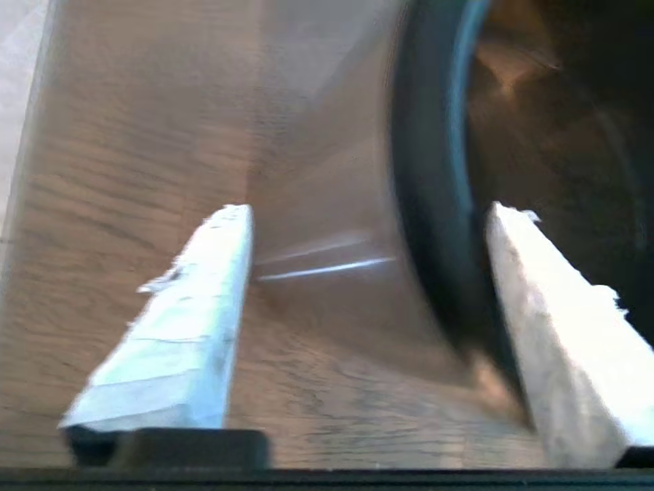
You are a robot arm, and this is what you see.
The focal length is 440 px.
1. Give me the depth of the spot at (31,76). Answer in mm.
397
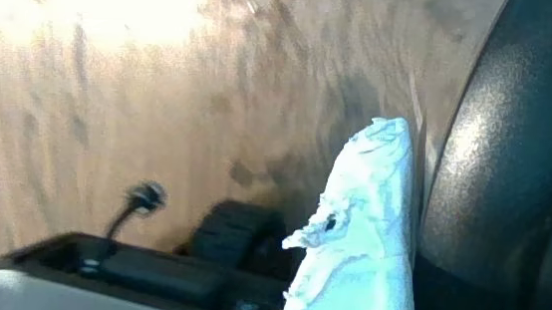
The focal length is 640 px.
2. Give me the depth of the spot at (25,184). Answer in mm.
867
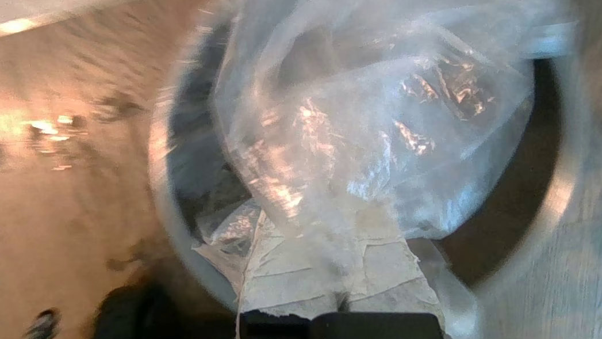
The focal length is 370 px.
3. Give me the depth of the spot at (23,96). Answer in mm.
437
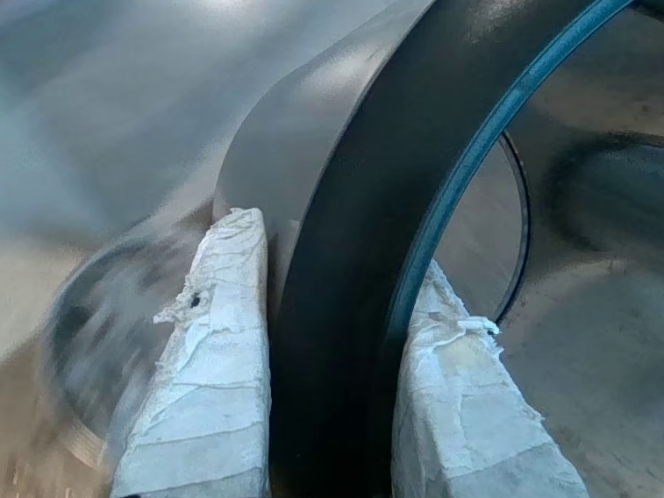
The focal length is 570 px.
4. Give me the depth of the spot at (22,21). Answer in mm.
791
